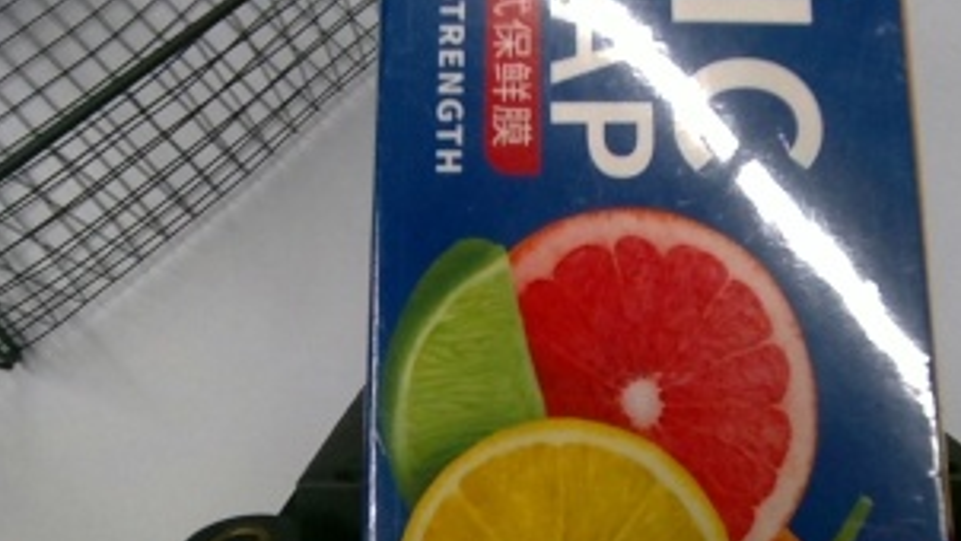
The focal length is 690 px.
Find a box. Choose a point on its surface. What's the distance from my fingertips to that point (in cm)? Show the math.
Where the fingertips would meet: pixel (610, 399), depth ≈ 11.2 cm
Box: pixel (657, 533), depth ≈ 5.8 cm
Forward = object depth − fingertip depth = 5.8 − 11.2 = -5.4 cm
Right of the fingertips ≈ 0.0 cm
Down from the fingertips ≈ 0.8 cm
Total distance = √(forward² + right² + down²) = √((-5.4)² + 0.0² + 0.8²) = 5.5 cm
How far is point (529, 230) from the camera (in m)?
0.063
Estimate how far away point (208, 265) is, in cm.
27.1
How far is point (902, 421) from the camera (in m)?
0.060
